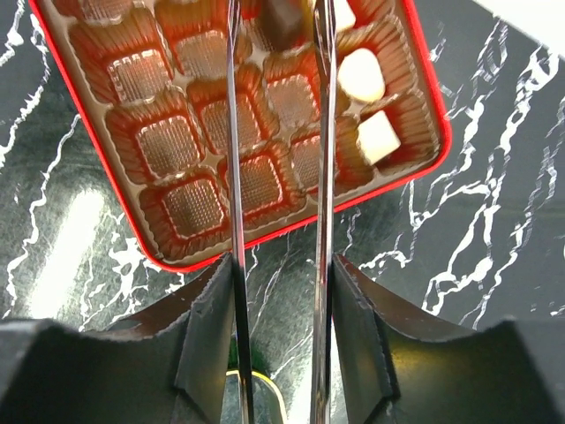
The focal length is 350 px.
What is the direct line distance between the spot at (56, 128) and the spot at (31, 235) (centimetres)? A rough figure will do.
7

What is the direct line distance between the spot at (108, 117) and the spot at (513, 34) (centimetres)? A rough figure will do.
30

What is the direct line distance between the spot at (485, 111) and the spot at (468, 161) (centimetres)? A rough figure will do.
4

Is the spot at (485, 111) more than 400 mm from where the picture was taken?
no

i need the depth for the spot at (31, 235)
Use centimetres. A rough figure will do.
21

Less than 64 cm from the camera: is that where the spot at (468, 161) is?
yes

